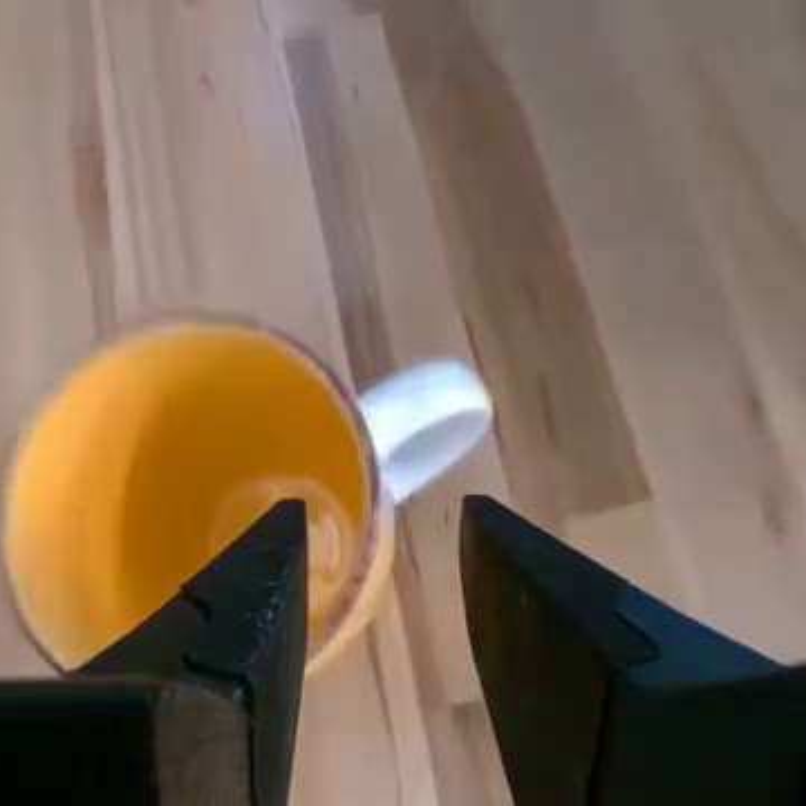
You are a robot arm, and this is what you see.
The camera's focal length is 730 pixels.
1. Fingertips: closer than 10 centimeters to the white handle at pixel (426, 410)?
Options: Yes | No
Yes
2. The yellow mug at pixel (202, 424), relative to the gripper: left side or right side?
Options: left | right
left
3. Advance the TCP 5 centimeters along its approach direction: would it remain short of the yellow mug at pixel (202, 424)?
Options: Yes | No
Yes
